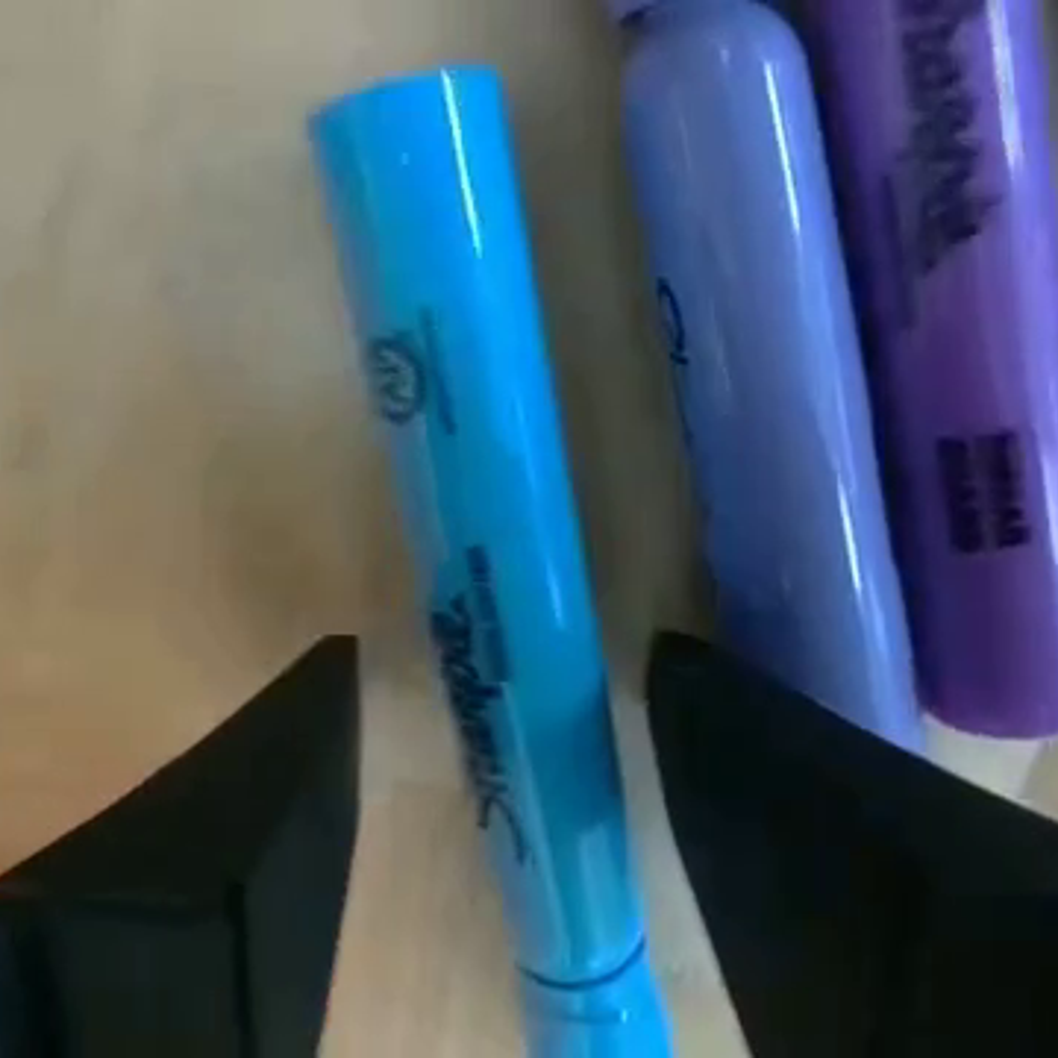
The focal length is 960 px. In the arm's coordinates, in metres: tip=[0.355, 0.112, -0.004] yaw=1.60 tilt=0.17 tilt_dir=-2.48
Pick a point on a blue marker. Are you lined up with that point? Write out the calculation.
Blue marker: pixel (486, 648)
Spot straight below the gripper: (525, 686)
Error right in the picture ≈ -0.004 m
Error up in the picture ≈ 0.010 m
Picture right, in the arm's axes = (cos(yaw), sin(yaw)) = (cos(1.60), sin(1.60)) = (-0.029, 1.000)
Picture up, in the arm's axes = (-sin(yaw), cos(yaw)) = (-1.000, -0.029)
Move = error right * picture right + error up * picture up = -0.004 * (-0.029, 1.000) + 0.010 * (-1.000, -0.029) = (-0.010, -0.004) m
Goal = tip + move = (0.355, 0.112) + (-0.010, -0.004) = (0.345, 0.108) m
Length of the move = sqrt((-0.010)^2 + (-0.004)^2) = 0.011 m
Lined up (within 0.02 m)? 0.011 < 0.02, so yes
